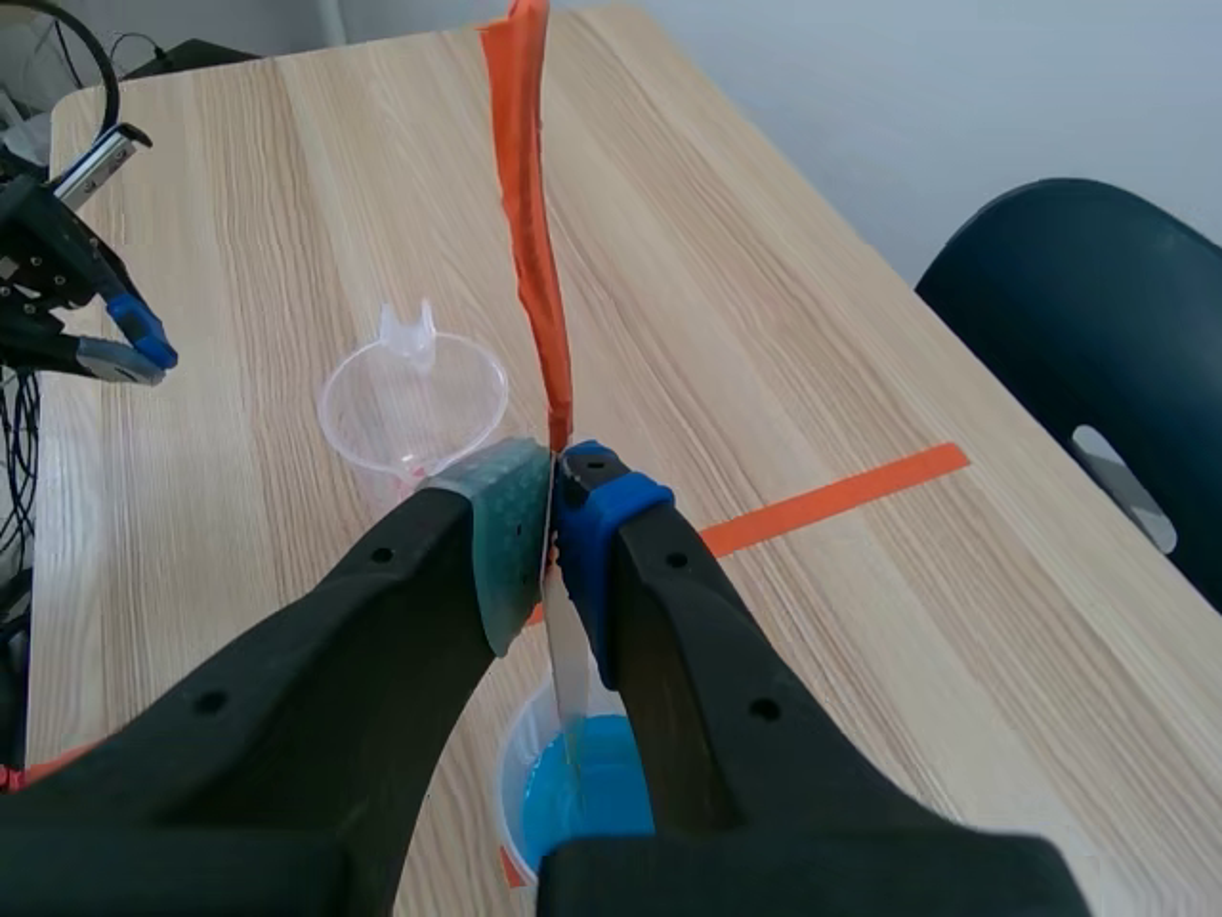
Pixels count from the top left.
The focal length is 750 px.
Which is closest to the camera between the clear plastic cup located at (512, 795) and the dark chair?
The clear plastic cup
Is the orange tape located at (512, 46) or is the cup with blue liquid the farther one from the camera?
The cup with blue liquid
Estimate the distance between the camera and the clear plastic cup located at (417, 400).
429 millimeters
